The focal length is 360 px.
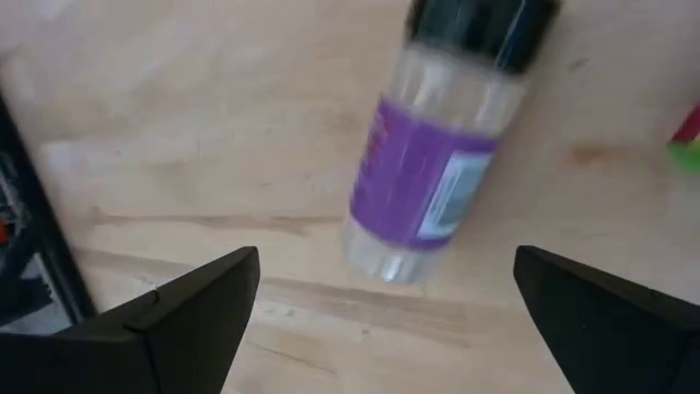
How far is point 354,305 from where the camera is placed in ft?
0.741

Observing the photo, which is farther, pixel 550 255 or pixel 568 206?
pixel 568 206

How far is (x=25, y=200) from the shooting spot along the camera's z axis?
1.545ft

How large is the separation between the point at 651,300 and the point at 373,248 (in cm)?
9.0

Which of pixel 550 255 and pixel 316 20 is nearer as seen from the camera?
pixel 550 255

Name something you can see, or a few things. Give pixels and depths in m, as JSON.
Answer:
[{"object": "jar", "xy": [438, 176], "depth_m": 0.120}]

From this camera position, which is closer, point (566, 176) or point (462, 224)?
point (566, 176)

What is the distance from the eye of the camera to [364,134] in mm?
179

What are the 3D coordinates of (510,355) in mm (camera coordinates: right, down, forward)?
(80, 78, 176)

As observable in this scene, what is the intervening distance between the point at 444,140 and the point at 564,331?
63 mm

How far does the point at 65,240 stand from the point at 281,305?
1.409 feet

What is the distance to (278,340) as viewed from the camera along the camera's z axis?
289 mm

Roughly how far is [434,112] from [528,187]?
0.202 feet

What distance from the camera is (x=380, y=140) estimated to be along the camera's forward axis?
0.125 m

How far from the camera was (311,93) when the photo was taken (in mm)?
188

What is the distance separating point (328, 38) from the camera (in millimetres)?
172

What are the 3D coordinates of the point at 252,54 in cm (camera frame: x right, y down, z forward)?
(-5.7, -8.3, 20.2)

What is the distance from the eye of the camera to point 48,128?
40.6 cm
